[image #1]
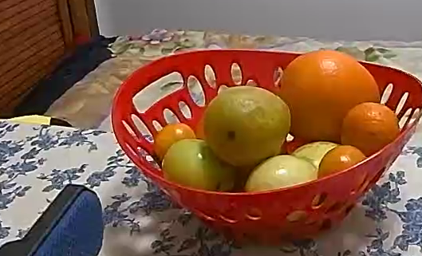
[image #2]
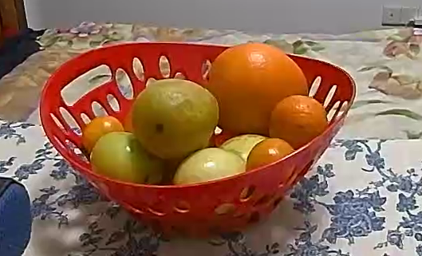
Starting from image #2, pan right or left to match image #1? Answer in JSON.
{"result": "left"}
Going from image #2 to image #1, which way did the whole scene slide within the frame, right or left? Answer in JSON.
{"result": "right"}
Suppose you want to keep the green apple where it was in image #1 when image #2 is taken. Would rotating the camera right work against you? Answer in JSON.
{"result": "yes"}
